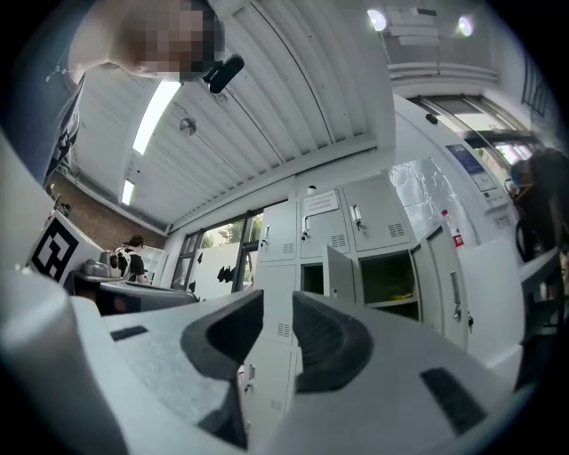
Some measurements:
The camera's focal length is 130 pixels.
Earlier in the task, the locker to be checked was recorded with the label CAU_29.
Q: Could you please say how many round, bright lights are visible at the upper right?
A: Two
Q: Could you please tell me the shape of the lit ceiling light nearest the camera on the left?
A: It is a long, straight strip.
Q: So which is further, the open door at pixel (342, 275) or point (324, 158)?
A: point (324, 158)
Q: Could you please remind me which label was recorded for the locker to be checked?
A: CAU_29
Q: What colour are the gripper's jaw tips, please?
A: Black or dark grey
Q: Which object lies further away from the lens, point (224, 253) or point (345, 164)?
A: Point (224, 253) is farther.
